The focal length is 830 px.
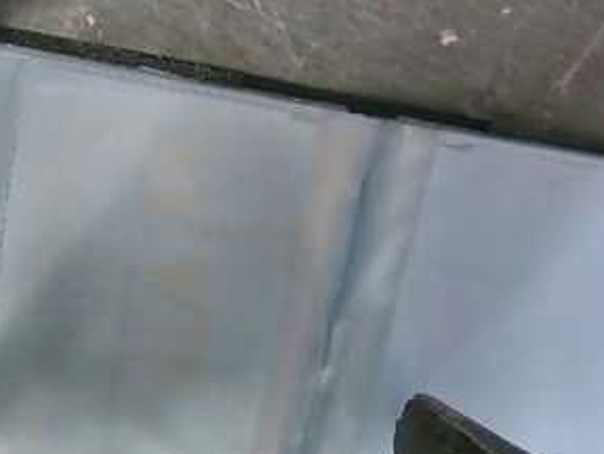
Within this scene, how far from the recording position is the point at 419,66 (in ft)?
0.512

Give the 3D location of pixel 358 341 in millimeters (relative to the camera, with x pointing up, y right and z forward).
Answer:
(-21, 10, 154)

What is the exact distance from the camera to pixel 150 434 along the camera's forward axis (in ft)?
0.494

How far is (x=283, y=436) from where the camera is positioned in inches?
6.10

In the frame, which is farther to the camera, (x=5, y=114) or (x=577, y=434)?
(x=577, y=434)

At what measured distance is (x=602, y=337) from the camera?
0.162 metres

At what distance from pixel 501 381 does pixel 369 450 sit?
0.028 meters

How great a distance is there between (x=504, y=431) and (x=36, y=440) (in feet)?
0.293

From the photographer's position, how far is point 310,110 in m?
0.148

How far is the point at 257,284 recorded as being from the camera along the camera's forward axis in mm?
149

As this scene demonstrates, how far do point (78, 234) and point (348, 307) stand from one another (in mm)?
51

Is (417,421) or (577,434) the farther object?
(577,434)

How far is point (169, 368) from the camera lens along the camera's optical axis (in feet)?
0.490

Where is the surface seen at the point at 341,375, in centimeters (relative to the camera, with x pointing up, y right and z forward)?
(-2.8, 0.7, 15.5)

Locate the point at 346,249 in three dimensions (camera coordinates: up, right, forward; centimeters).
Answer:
(-0.4, 0.8, 15.1)

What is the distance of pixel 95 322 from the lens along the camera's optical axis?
14.6 cm

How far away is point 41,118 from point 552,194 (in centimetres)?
9.1

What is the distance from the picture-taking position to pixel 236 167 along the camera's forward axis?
146 mm

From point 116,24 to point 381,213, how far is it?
58mm

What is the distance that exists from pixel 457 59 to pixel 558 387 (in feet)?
0.211
